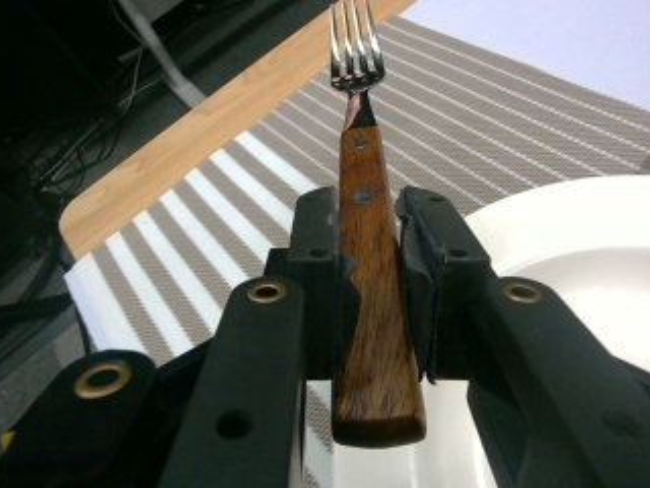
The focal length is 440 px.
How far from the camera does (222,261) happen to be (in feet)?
0.87

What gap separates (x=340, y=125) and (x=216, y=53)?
4.822ft

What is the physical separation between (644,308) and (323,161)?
18.9 centimetres

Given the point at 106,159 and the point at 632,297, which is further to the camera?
the point at 106,159

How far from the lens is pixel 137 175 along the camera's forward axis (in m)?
0.37

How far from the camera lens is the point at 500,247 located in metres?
0.18

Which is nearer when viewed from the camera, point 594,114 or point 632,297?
point 632,297

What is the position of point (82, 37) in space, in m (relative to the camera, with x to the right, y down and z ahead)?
(-0.753, -0.641, 1.389)

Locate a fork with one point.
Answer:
(372, 306)

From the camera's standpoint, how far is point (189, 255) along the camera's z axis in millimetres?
274

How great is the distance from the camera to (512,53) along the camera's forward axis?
28.8 cm

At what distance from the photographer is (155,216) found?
0.30 metres

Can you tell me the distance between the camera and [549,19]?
0.30 metres

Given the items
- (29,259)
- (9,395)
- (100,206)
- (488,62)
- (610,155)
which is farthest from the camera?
(29,259)

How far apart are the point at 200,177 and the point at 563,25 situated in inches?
10.59

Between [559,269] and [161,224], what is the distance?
23.8cm

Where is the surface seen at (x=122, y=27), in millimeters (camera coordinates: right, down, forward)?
(-658, -706, 1456)

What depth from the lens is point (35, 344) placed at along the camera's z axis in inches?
48.47
